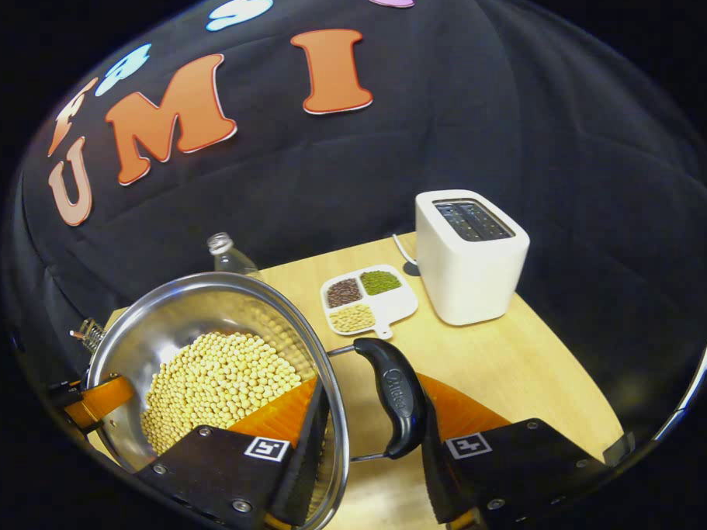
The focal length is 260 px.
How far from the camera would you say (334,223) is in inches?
25.96

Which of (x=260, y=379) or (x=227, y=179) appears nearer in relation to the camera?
(x=260, y=379)

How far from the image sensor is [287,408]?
3.84 inches

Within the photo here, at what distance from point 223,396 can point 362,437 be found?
0.18m

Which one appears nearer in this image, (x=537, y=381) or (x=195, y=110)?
(x=537, y=381)

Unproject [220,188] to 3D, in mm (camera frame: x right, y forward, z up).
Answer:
(-325, 516, 211)

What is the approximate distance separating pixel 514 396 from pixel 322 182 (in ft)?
2.05

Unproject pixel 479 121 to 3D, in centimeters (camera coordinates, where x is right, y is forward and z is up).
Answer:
(34.7, 51.2, 45.9)

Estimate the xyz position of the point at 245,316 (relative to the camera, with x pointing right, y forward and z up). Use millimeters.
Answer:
(-108, 225, -58)

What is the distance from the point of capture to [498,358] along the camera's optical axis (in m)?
0.29

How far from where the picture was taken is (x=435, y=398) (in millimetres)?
100

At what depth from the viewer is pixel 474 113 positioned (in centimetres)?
49.8

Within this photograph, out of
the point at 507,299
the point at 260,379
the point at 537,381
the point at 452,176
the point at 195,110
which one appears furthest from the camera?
the point at 452,176

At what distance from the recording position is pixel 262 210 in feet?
1.91

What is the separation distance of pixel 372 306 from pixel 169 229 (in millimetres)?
576

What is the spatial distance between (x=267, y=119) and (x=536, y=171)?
0.74 meters

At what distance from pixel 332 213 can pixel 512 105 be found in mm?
669

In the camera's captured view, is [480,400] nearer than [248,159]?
Yes

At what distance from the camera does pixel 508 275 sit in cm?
28.5

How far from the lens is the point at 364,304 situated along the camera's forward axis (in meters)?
0.42

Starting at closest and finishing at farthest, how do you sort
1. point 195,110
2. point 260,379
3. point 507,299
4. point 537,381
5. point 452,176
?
point 260,379 → point 537,381 → point 507,299 → point 195,110 → point 452,176

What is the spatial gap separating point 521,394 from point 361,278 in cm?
37.4

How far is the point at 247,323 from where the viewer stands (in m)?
0.23
